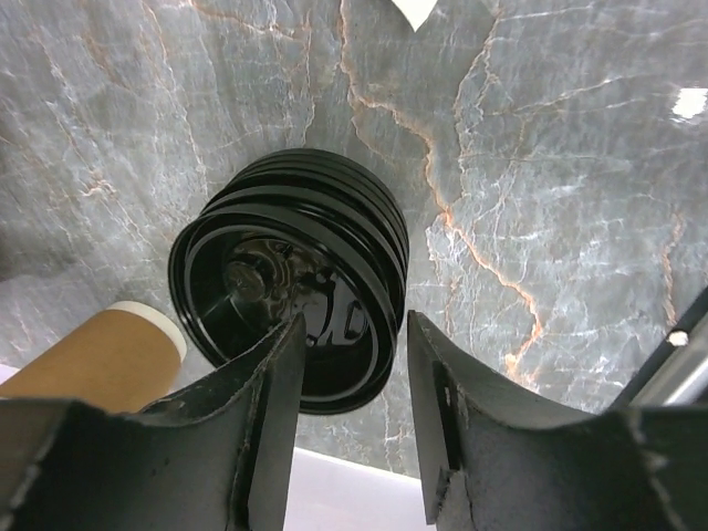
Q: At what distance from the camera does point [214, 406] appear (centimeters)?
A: 7.3 centimeters
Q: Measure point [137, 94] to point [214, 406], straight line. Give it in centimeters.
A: 18.0 centimeters
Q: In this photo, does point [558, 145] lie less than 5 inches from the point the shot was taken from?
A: no
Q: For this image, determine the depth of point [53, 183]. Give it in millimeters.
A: 241 millimeters
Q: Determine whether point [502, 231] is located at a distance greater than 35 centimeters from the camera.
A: no
